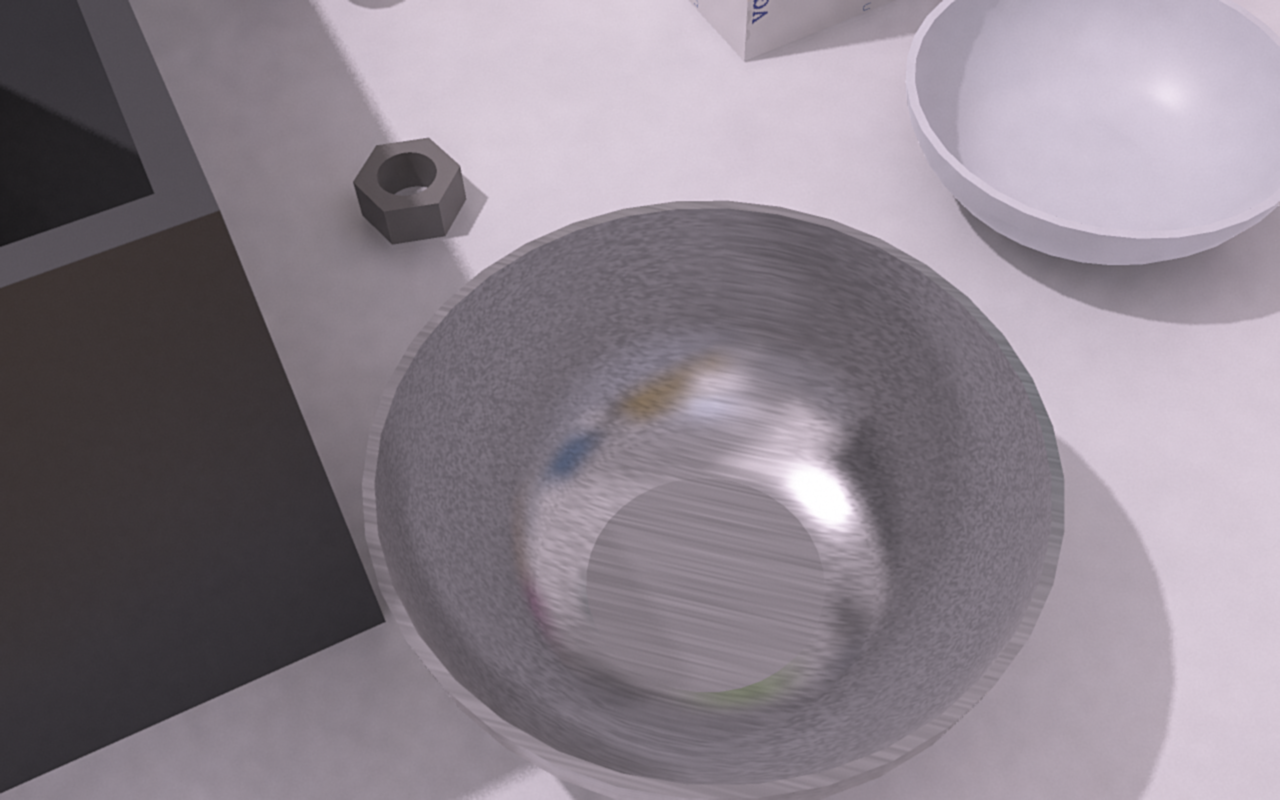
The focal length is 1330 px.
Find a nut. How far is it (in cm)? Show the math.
Position in the image: (405, 173)
Edges: (358, 199), (462, 182)
Apparent size = sqrt((462 - 358)^2 + (199 - 182)^2) = 105 px
Real size: about 3.6 cm
Distance from the camera = focal length * real size / apparent size = 1330 * 3.6 / 105 = 45.6 cm
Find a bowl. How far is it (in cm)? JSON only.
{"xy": [1101, 121], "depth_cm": 48.3}
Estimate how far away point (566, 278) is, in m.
0.38
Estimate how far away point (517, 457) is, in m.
0.38
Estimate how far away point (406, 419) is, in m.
0.35
